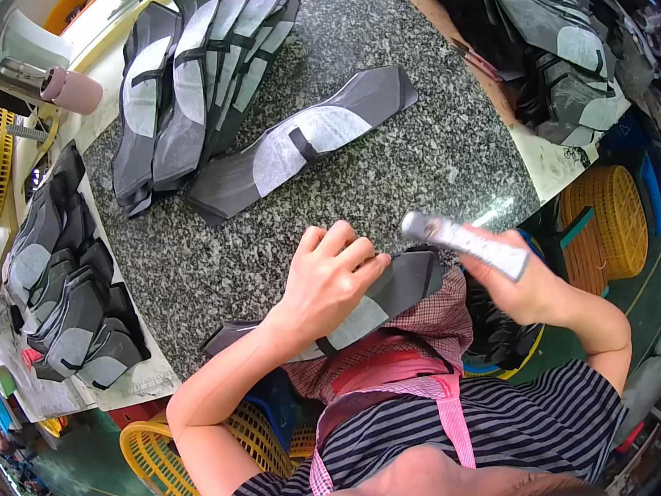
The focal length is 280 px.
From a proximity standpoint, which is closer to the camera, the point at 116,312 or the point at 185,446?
the point at 185,446

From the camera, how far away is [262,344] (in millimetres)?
272

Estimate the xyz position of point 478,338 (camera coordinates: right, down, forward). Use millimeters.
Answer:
(477, 288, 755)

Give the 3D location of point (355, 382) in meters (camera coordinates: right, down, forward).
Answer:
(0.046, 0.228, 0.426)

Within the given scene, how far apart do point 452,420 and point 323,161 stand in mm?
316

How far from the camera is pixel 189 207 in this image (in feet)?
1.044

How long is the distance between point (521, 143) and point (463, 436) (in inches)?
15.40

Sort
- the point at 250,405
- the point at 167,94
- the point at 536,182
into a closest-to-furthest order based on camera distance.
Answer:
1. the point at 167,94
2. the point at 536,182
3. the point at 250,405

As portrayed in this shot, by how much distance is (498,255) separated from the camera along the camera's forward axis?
0.530 feet

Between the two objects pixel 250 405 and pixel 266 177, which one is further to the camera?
pixel 250 405

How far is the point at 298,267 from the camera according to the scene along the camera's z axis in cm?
26.9

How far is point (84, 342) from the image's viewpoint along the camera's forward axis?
29.8cm

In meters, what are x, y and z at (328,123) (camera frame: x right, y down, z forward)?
(0.000, -0.138, 0.284)

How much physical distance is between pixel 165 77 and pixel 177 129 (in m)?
0.076

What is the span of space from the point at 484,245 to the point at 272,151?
0.770 ft

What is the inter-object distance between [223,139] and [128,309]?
0.312 metres

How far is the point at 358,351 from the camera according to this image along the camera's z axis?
46.7cm

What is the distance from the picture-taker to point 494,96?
0.309 meters

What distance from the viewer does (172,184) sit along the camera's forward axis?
11.37 inches

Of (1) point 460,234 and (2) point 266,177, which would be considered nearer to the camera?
(1) point 460,234

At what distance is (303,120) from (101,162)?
34.5 cm

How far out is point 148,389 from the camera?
0.369m

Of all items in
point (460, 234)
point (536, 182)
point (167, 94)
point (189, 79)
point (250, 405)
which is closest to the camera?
point (460, 234)
